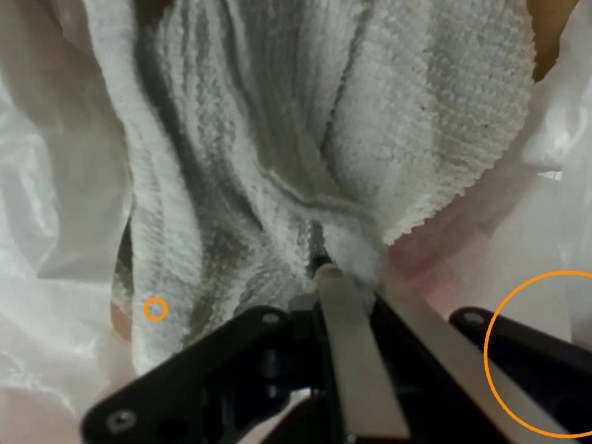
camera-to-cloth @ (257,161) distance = 5 in
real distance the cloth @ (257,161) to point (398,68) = 2 in
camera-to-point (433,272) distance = 9 in
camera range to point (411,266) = 9 in
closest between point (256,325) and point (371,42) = point (256,325)
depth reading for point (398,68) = 5 in
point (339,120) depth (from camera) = 6 in
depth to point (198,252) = 6 in
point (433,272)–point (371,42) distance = 5 in
